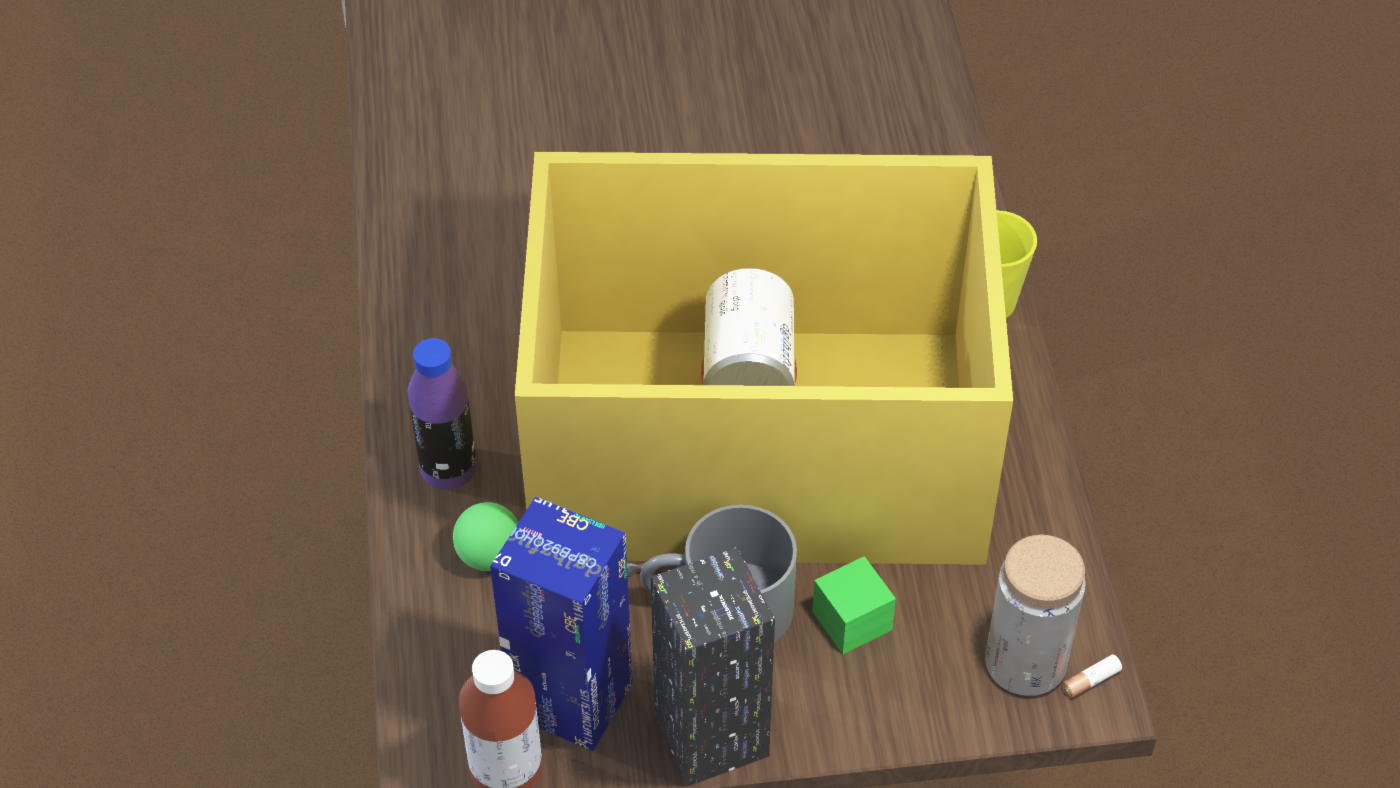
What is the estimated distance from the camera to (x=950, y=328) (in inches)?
82.42

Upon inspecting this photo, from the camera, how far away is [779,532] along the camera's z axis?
188.5 cm

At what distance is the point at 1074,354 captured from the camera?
10.725 ft

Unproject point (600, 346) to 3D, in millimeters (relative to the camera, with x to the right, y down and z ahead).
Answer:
(-89, -43, 2093)

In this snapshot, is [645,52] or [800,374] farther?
[645,52]

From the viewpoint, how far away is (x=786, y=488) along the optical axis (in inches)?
73.56

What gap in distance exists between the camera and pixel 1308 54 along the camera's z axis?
364.6cm

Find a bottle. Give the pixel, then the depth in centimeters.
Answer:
[441, 417], 192.0 centimeters

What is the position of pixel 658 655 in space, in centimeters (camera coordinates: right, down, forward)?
(-3.1, 19.8, 176.7)

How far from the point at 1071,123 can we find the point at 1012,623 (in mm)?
1882

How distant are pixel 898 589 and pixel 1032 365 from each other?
27.4 centimetres

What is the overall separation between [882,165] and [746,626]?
0.45 meters

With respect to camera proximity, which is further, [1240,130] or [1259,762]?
[1240,130]

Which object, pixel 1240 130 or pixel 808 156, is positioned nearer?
pixel 808 156

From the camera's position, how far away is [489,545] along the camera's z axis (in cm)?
190.5

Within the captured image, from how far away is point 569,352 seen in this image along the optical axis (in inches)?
82.23

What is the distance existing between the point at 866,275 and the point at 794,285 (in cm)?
6.4

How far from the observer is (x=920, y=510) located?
188.9cm
